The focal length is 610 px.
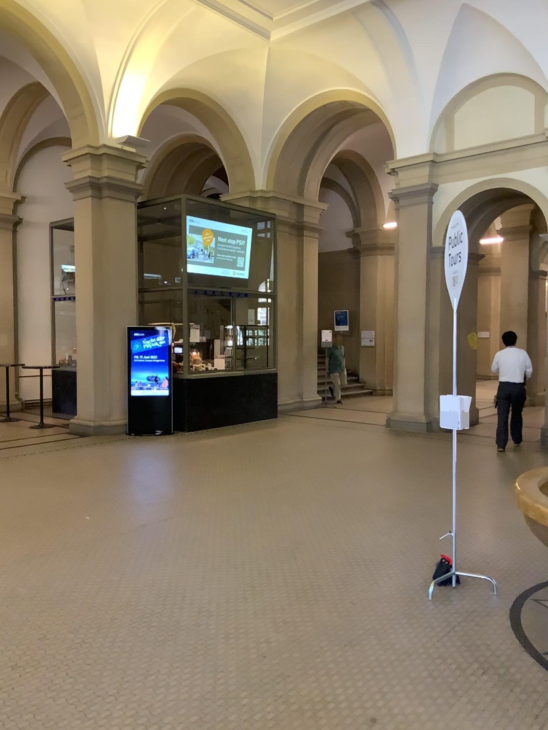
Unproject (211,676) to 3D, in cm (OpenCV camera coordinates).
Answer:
(-30, 154, 293)

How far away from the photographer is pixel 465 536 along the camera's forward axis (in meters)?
4.90

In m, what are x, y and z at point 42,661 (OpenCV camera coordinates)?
(-1.15, 1.53, 3.04)

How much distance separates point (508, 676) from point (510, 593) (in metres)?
0.99

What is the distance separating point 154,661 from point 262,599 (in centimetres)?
89

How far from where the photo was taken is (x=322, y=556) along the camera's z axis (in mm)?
4465

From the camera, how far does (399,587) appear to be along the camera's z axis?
3912 millimetres

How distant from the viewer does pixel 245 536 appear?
4.89m

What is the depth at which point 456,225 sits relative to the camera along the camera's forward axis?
3975mm

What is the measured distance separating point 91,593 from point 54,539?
1.09 metres

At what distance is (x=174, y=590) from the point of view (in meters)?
3.89

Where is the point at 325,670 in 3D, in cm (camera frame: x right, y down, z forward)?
(26, 154, 298)

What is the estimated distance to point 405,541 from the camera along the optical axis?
15.5 feet

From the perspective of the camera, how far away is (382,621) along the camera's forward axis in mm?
3463

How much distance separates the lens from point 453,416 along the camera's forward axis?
12.9 feet
